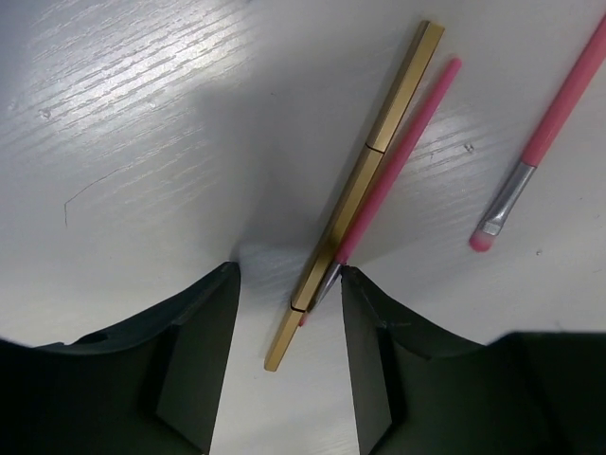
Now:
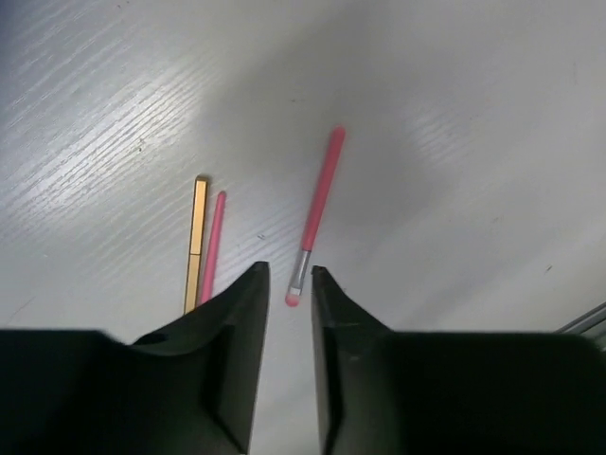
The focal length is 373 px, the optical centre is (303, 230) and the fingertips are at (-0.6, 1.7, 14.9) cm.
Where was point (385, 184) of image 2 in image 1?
out of view
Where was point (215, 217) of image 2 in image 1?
[431, 97]
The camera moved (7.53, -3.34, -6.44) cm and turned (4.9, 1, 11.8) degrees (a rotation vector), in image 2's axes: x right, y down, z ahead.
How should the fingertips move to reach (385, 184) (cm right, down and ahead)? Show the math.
Same point in image 1: out of view, so can't triangulate
Estimated depth ~ 20.1 cm
Right of the camera = (x - centre x) * depth / focal length = (385 - 303) * 20.1 / 373 = 4.4 cm
Down from the camera = (y - centre y) * depth / focal length = (184 - 230) * 20.1 / 373 = -2.5 cm
Offset = (right, down, depth) - fingertips = (4.4, -2.5, 20.1) - (-0.6, 1.7, 14.9) = (5.0, -4.2, 5.2) cm
Between the fingers? no
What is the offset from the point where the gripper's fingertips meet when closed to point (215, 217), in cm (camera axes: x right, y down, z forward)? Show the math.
Same point in image 1: (431, 97)
Lens distortion: small
Corrected for the turn = (431, 97) rotated by (-4.9, -1, -11.8) degrees = (395, 111)
Shift in x = 395 - 215 = 180 px
Pixels from centre = 395 - 303 = 92 px
Depth = (focal length * move right - pixels from centre * move ahead) / shift = (373 * 7.53 - 92 * (-6.44)) / 180 = (2808.69 - (-592.48)) / 180 = 3401.17 / 180 = 18.9 cm
Right of the camera = (x - centre x) * depth / focal length = (215 - 303) * 18.9 / 373 = -4.5 cm
Down from the camera = (y - centre y) * depth / focal length = (217 - 230) * 18.9 / 373 = -0.7 cm
Offset = (right, down, depth) - fingertips = (-4.5, -0.7, 18.9) - (-0.6, 1.7, 14.9) = (-3.9, -2.4, 4.0) cm
Between the fingers? no
